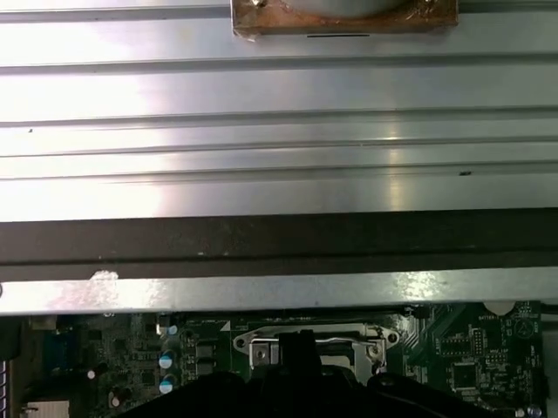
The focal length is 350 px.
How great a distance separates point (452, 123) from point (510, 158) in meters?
0.052

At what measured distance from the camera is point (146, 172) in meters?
0.250

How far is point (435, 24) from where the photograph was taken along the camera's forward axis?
240 millimetres

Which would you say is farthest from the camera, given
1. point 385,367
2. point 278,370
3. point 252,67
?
point 252,67

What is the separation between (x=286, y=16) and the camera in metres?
0.237

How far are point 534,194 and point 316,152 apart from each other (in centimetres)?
16.5

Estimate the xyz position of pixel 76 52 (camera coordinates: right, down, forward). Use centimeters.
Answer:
(-14.2, -11.3, 24.2)

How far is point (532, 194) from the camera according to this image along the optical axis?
25.3cm

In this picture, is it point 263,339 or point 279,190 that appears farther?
point 279,190

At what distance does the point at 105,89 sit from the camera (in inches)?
9.60

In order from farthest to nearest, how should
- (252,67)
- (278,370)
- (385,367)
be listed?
(252,67) → (385,367) → (278,370)

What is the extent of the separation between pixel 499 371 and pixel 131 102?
0.303 metres

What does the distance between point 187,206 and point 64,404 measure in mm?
136

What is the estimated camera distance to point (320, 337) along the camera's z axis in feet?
0.694

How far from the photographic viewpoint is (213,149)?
25.0 centimetres

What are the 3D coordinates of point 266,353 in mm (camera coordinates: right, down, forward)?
(-7, 85, 208)

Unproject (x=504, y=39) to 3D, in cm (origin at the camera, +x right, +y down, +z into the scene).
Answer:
(16.5, -12.6, 24.8)

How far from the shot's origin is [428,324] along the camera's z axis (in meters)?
0.215

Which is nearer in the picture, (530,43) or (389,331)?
(389,331)

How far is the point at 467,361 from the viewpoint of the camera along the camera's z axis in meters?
0.215

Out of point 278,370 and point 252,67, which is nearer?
point 278,370

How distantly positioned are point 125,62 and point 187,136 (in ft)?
0.222

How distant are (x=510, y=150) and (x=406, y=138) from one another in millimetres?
79
